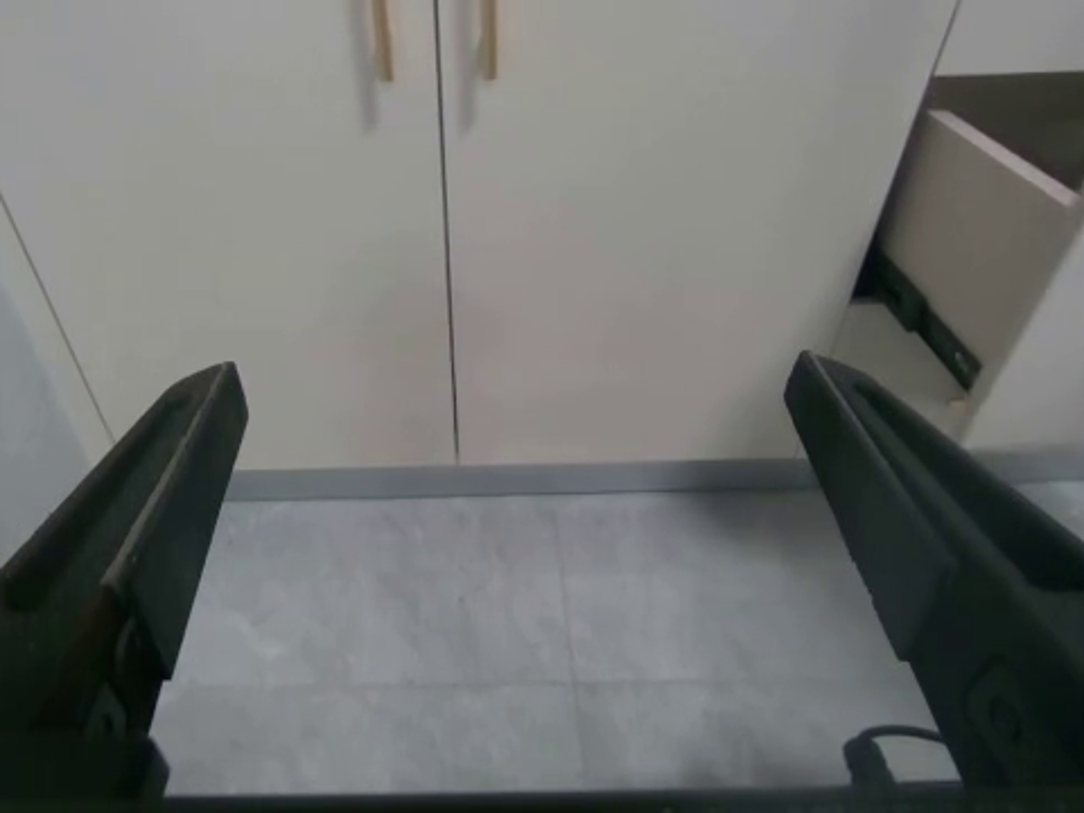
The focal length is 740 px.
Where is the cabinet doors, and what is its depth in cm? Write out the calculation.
Position in the image: (421, 204)
Opposite edges: (19, 237), (443, 225)
Size in pixels = sqrt((443 - 19)**2 + (237 - 225)**2) = 424 px
Actual size ~ 39.0 cm
Distance from the camera = focal length * actual size / size in pixels = 740 * 39.0 / 424 = 68.1 cm
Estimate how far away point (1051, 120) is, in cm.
61.4
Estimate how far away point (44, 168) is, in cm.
62.5
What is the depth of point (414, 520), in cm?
96.6
